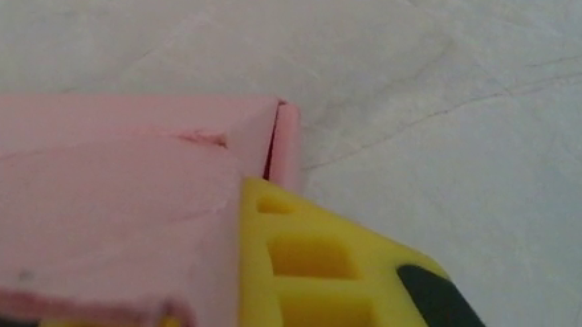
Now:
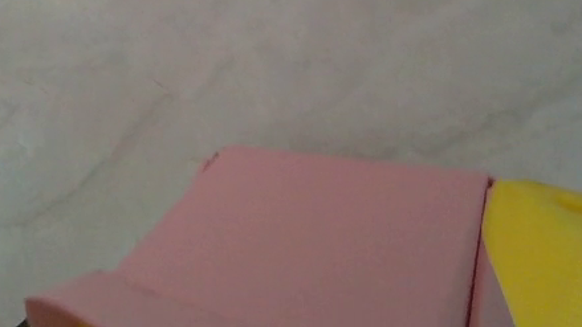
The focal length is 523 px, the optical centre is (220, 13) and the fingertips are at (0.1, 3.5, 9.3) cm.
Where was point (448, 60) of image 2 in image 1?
[276, 25]
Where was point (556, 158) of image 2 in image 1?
[410, 166]
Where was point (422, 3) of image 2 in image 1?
out of view
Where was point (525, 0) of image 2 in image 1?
out of view
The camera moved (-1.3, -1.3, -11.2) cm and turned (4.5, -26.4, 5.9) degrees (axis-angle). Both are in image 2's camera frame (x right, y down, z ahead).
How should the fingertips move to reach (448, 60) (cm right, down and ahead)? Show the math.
In image 1: (276, 25)
Lens distortion: small
Without the rotation = (276, 25) rotated by (-4.5, 26.4, -5.9) degrees = (558, 52)
Shift in x = 558 - 448 = 110 px
Pixels from centre = 558 - 220 = 338 px
Depth = (focal length · move right - pixels from centre · move ahead) / shift = (523 · (-1.3) - 338 · (-11.2)) / 110 = (-679.9 - (-3785.6)) / 110 = 3105.7 / 110 = 28.2 cm
Right of the camera = (x - centre x) · depth / focal length = (448 - 220) · 28.2 / 523 = 12.3 cm
Down from the camera = (y - centre y) · depth / focal length = (60 - 13) · 28.2 / 523 = 2.5 cm
From the fingertips = (right, down, depth) - fingertips = (12.3, 2.5, 28.2) - (0.1, 3.5, 9.3) = (12.2, -1.0, 18.9) cm
Would closing now pinch that exact spot? no
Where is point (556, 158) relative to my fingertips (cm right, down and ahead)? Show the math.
In image 1: (410, 166)
Lens distortion: small
Without the rotation = (410, 166) rotated by (-4.5, 26.4, -5.9) degrees = (810, 236)
Shift in x = 810 - 556 = 254 px
Pixels from centre = 810 - 220 = 590 px
Depth = (focal length · move right - pixels from centre · move ahead) / shift = (523 · (-1.3) - 590 · (-11.2)) / 254 = (-679.9 - (-6608)) / 254 = 5928.1 / 254 = 23.3 cm
Right of the camera ≈ 15.2 cm
Down from the camera ≈ 6.5 cm
From the fingertips = (right, down, depth) - fingertips = (15.2, 6.5, 23.3) - (0.1, 3.5, 9.3) = (15.1, 3.0, 14.0) cm
Would closing now pinch that exact spot? no
